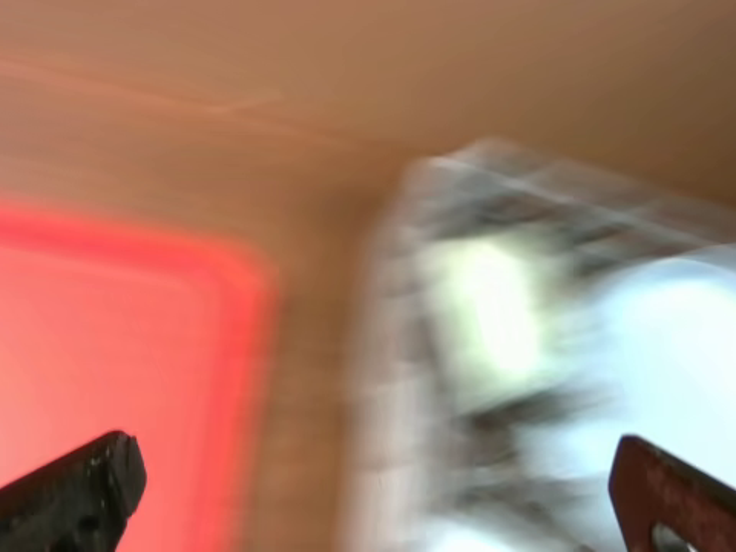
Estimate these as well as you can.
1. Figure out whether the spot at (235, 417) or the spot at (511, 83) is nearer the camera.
Should be the spot at (235, 417).
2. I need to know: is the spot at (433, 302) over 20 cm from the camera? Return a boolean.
true
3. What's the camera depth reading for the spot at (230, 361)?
Somewhere near 34.4 cm.
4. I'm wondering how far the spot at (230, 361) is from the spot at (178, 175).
Just about 15.8 cm.
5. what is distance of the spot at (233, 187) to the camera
It's roughly 40.3 cm from the lens.
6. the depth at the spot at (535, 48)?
38.7 cm from the camera.
